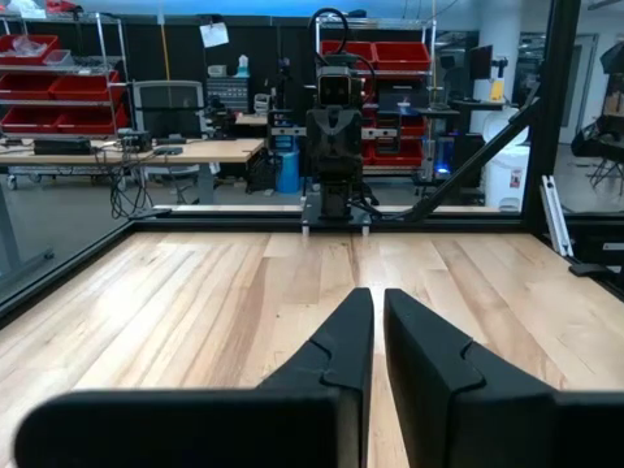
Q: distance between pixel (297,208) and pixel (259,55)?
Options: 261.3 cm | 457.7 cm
457.7 cm
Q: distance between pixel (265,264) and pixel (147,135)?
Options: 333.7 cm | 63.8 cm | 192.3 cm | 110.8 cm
192.3 cm
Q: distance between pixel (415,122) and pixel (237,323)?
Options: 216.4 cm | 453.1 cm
453.1 cm
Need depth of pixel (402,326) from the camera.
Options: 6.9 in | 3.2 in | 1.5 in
3.2 in
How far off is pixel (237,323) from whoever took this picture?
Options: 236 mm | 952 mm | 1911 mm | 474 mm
474 mm
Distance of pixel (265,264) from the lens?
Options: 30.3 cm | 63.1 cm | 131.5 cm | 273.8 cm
63.1 cm
